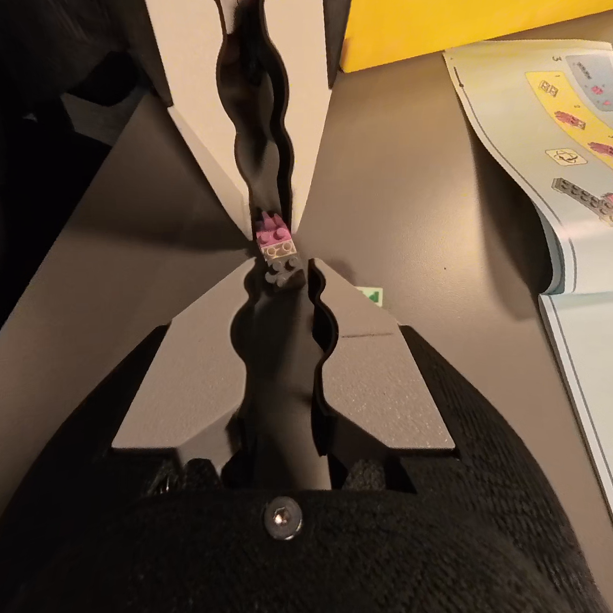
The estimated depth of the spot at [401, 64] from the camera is 0.212 m.
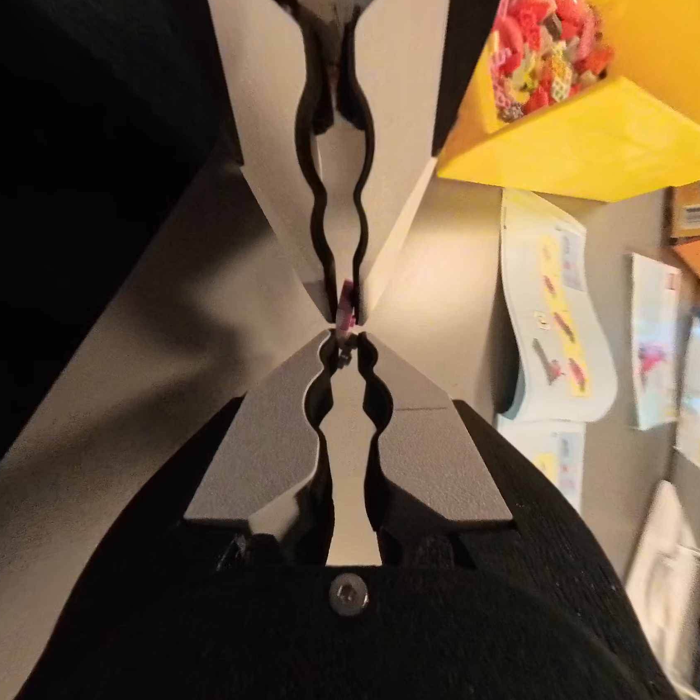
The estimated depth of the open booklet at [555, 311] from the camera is 0.280 m.
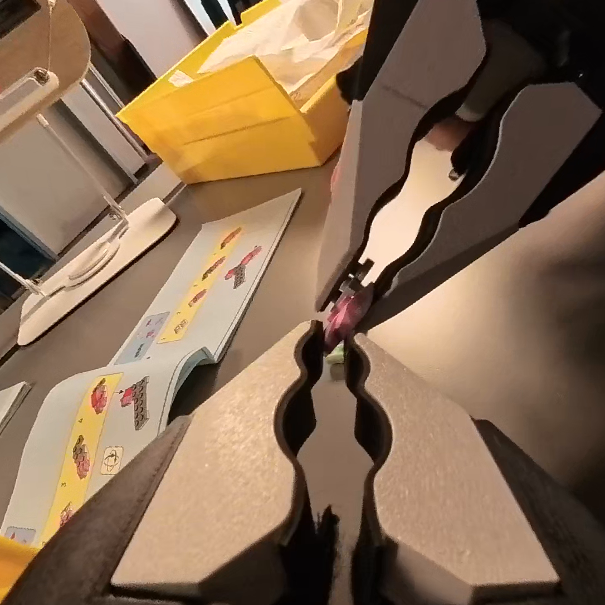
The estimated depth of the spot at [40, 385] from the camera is 0.425 m.
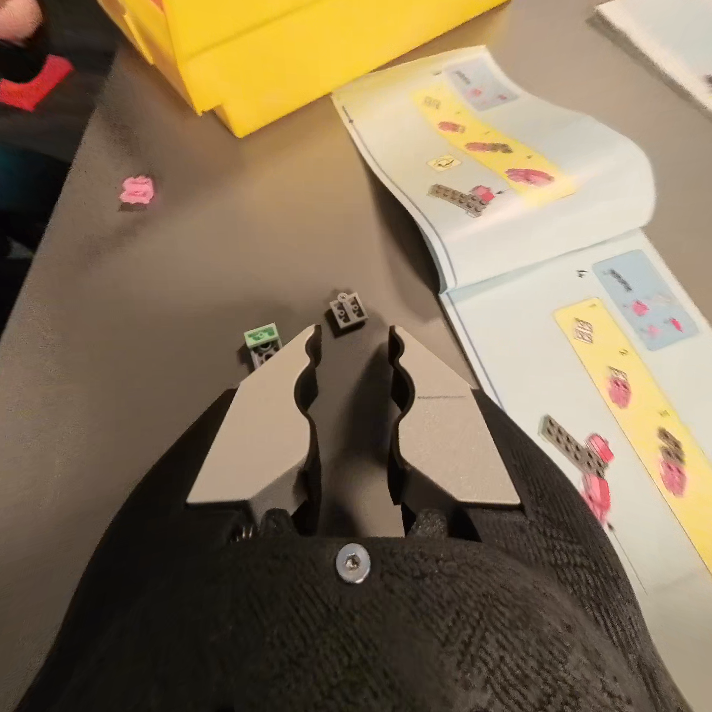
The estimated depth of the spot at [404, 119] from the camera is 0.206 m.
